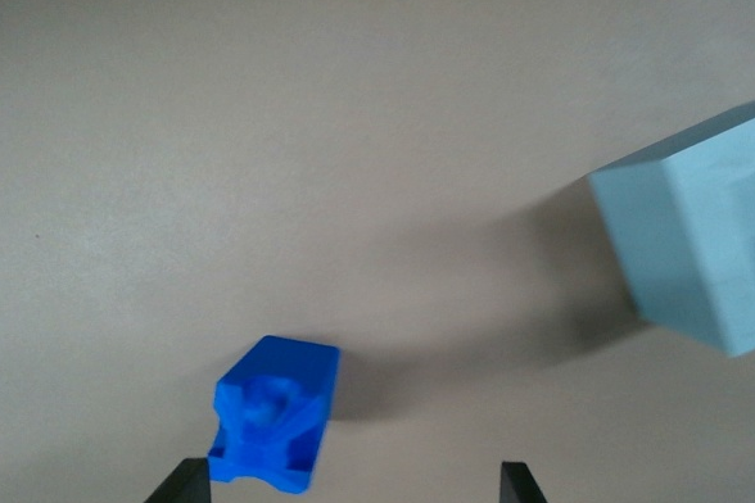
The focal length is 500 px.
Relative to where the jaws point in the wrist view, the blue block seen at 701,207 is 0.08 m up.
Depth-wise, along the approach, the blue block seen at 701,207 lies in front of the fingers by 0.06 m.
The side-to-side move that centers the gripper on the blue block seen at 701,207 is 0.13 m right.
